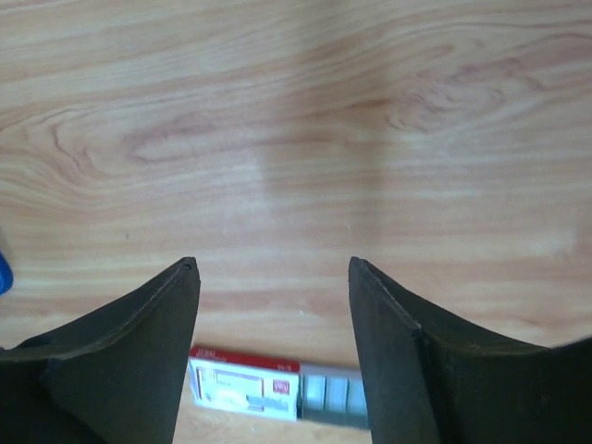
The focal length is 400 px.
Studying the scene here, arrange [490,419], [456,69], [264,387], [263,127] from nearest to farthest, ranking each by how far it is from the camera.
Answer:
[490,419] < [456,69] < [263,127] < [264,387]

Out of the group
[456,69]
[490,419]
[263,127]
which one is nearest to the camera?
[490,419]

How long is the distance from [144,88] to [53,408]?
16.2cm

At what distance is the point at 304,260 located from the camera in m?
0.210

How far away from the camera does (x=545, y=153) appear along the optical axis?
0.566ft

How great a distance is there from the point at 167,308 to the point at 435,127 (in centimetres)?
13.4

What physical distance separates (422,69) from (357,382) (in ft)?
0.561

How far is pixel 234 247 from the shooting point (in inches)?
8.37

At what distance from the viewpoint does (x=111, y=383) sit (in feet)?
0.225

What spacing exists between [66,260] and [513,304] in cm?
25.1

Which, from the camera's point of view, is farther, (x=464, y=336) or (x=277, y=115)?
(x=277, y=115)

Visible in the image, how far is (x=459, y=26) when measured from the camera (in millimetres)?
157

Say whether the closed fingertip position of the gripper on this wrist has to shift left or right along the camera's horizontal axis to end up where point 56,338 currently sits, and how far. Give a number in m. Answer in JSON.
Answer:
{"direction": "left", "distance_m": 0.031}

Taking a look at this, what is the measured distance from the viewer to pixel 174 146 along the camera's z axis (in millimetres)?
193

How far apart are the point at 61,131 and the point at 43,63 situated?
0.110ft

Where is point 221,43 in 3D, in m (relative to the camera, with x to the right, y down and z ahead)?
(-0.033, -0.078, 0.171)

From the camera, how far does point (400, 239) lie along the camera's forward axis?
0.648ft

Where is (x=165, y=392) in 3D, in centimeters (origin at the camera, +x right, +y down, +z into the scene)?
(-3.4, 4.4, 10.0)

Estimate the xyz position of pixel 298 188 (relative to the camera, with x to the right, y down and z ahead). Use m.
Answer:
(0.001, -0.016, 0.194)

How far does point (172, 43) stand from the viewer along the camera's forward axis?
0.174 m

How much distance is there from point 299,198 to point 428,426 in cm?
13.6

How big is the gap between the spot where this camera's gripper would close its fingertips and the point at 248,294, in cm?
8.0

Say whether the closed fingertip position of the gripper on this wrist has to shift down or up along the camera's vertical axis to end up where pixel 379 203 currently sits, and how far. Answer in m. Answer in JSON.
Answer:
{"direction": "up", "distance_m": 0.026}

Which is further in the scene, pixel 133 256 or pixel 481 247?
pixel 133 256

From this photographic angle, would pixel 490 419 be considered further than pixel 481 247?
No

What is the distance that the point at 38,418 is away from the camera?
2.08 inches

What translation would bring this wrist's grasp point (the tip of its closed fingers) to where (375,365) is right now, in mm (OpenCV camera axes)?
(36, 21, -42)
